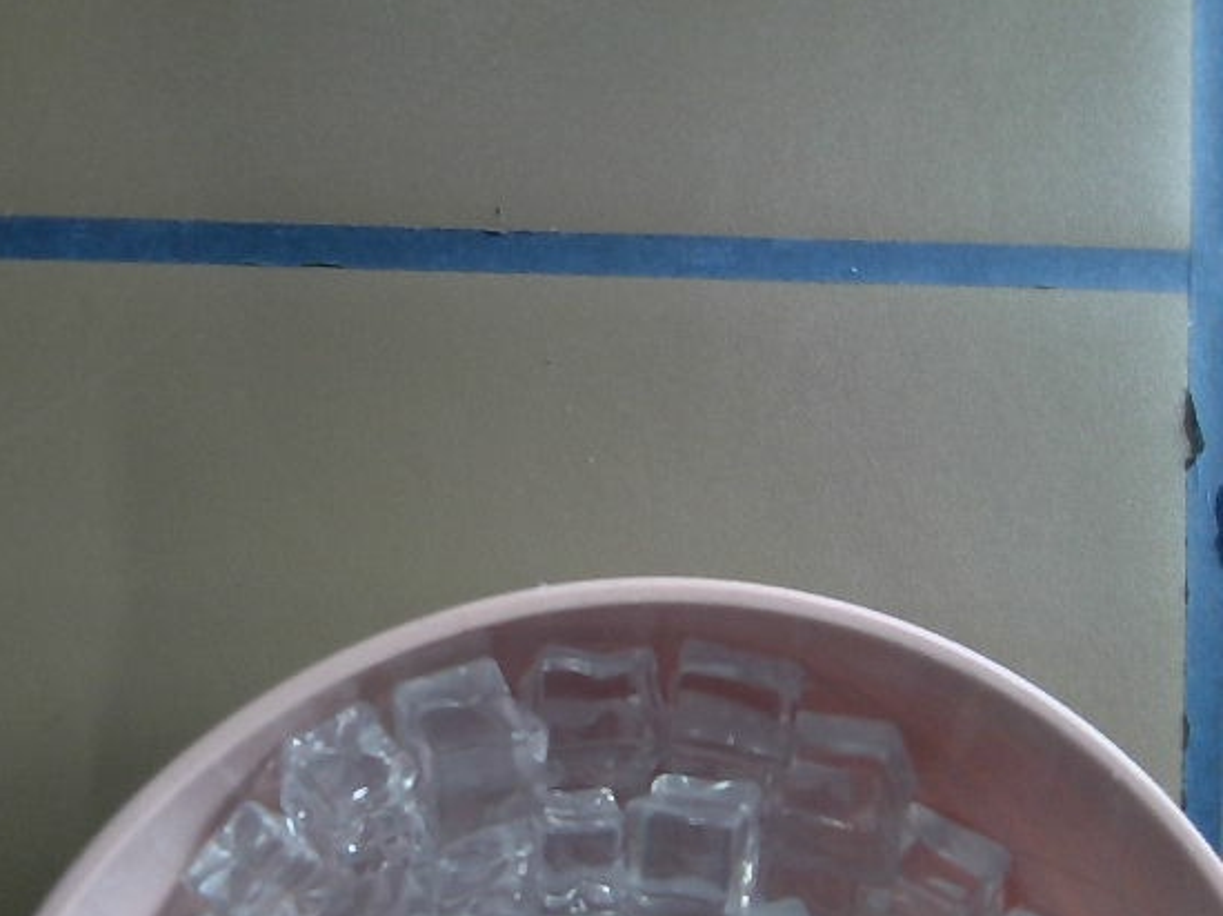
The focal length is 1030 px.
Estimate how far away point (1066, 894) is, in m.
0.182
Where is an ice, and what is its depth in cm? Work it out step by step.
Pixel: (597, 699)
Endpoints: (586, 786), (592, 653)
Span in pixels = √((592 − 586)² + (786 − 653)²) = 133 px
Real span ≈ 2.5 cm
Depth = focal length × real span ÷ span in pixels = 1030 × 2.5 ÷ 133 = 19.4 cm
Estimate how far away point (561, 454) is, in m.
0.242
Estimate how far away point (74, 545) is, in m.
0.237
